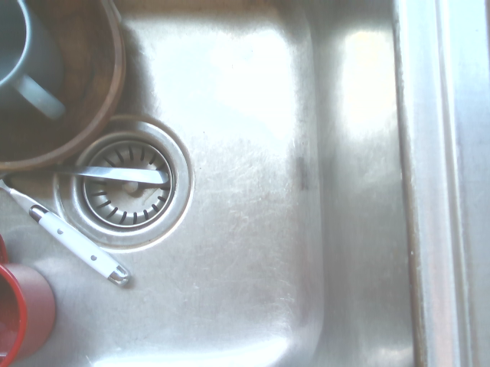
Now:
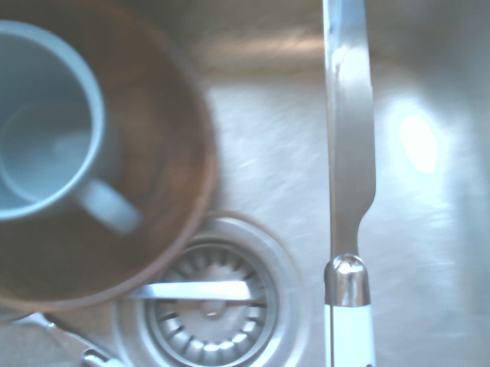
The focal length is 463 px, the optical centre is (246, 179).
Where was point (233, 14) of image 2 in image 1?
out of view
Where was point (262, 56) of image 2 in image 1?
out of view
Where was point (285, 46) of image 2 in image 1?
out of view
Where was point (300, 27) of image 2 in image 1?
out of view
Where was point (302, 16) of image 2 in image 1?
out of view
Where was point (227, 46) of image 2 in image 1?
out of view
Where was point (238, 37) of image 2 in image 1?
out of view
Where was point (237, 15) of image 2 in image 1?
out of view
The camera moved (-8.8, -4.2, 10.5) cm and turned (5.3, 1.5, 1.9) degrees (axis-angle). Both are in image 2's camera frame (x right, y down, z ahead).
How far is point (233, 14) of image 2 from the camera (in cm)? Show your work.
Same point in image 1: out of view, so can't triangulate
Depth ~ 22.8 cm
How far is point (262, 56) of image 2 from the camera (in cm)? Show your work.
Same point in image 1: out of view, so can't triangulate
Depth ~ 23.6 cm
